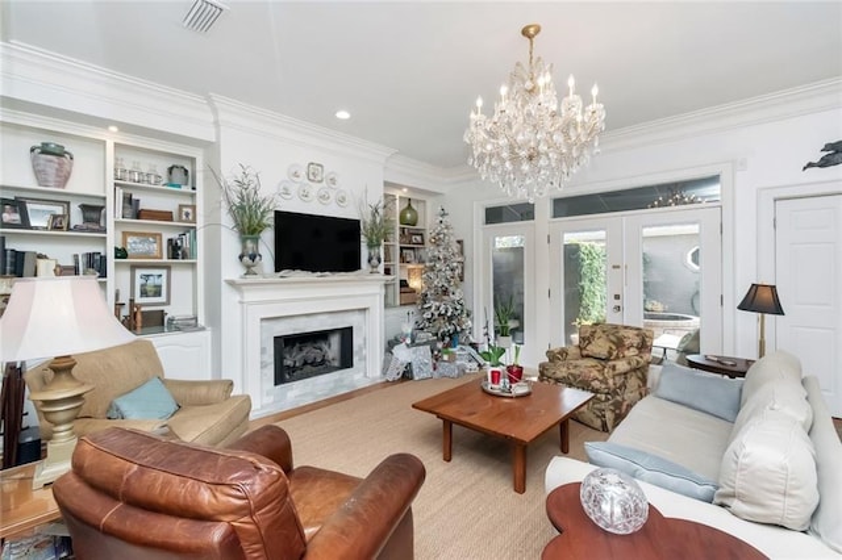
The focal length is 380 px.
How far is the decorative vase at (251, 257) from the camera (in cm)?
366.4
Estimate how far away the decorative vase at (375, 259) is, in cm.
482.0
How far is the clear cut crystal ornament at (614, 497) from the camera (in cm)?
115.7
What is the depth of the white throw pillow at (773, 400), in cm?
164.1
